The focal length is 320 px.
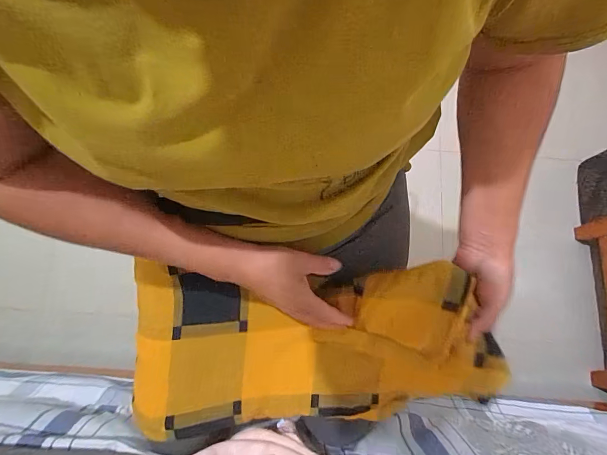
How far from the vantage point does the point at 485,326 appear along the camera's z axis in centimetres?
34.5

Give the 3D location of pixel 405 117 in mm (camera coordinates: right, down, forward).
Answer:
(63, -67, 196)

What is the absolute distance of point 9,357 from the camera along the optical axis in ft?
3.154

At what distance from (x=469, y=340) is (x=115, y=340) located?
1206 mm

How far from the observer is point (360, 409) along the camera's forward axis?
0.427 meters

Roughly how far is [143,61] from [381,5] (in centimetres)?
11.6

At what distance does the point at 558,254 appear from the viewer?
1.037 meters

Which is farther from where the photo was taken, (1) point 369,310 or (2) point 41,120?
(1) point 369,310

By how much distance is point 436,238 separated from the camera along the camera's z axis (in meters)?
1.026

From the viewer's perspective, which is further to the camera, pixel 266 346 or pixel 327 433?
pixel 327 433

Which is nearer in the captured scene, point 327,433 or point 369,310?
point 369,310

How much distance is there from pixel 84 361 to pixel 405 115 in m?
1.249

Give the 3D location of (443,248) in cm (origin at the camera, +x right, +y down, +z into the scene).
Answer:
(44.8, 6.8, 101.1)

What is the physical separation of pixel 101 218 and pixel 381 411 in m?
0.409

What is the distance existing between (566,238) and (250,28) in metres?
1.255

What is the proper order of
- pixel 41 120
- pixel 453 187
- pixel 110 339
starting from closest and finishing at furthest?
pixel 41 120 < pixel 453 187 < pixel 110 339

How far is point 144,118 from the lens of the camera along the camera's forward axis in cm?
17.9

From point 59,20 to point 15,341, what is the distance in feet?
3.960

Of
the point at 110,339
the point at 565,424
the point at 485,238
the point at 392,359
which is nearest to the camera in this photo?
the point at 485,238

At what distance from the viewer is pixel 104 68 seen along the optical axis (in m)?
0.162

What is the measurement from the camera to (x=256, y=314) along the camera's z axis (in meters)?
0.439

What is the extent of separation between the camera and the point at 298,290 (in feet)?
1.189

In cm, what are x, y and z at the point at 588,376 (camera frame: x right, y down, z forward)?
(82.4, 43.2, 88.4)
